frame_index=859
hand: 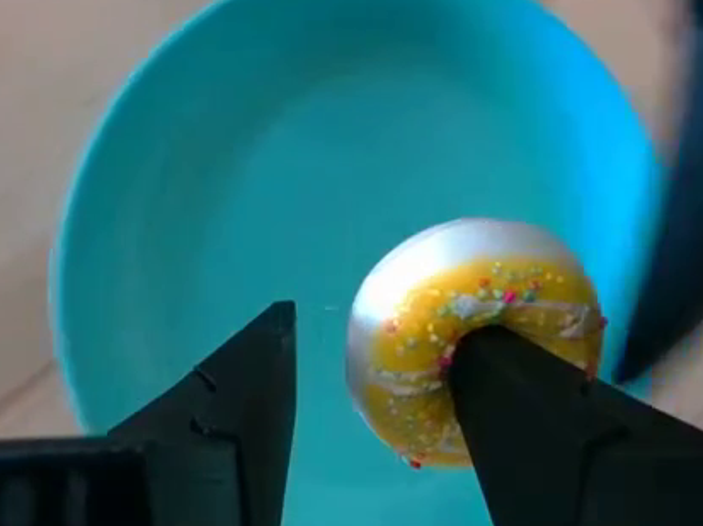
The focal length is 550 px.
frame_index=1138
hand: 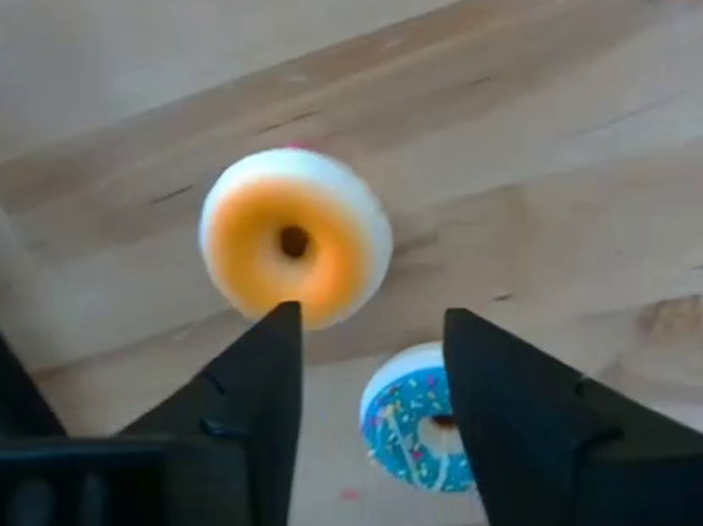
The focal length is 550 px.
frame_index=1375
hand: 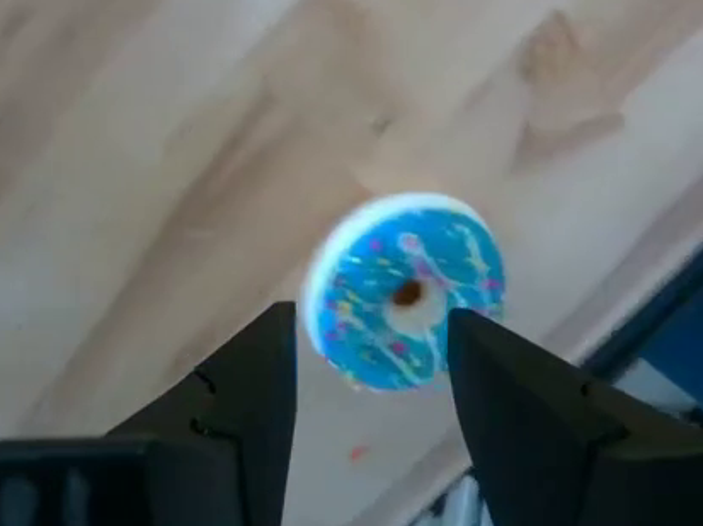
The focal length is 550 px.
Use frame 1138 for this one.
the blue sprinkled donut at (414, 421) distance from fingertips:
0.065 metres
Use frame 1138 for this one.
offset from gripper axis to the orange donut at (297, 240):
Left by 0.019 metres, then up by 0.003 metres
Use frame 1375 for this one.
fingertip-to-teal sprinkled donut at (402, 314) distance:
0.020 metres
